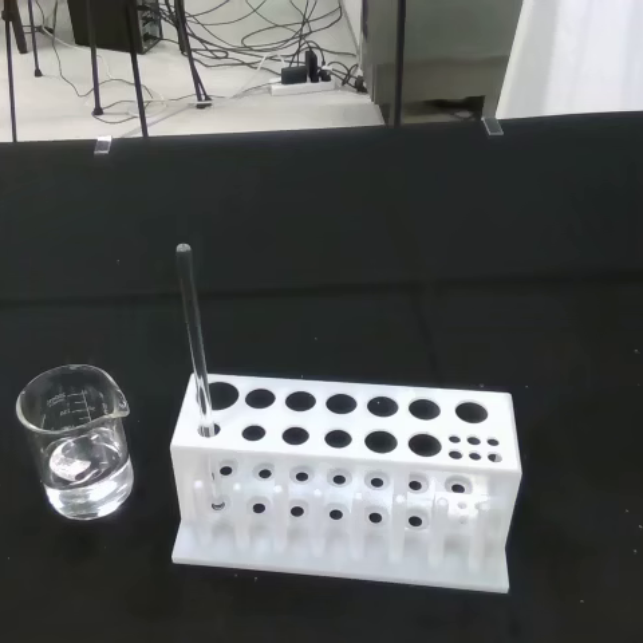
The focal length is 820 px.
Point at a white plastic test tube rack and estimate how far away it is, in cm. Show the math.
Location: (347, 486)
Opposite edges: (173, 462), (516, 494)
Apparent size = √((516 − 173)² + (494 − 462)²) = 344 px
True size ≈ 22.5 cm
Depth = focal length × true size / apparent size = 820 × 22.5 / 344 = 53.6 cm
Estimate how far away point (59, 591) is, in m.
0.56
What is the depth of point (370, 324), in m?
0.76
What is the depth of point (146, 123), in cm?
270.7
